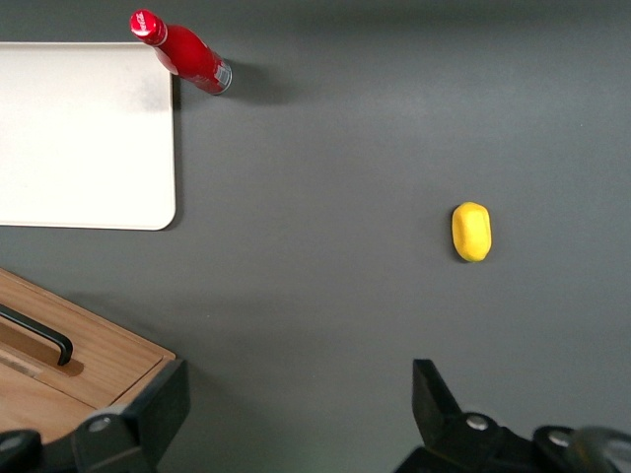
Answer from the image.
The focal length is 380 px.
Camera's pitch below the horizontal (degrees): 81°
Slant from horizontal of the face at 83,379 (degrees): 86°
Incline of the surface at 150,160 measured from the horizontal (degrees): 1°
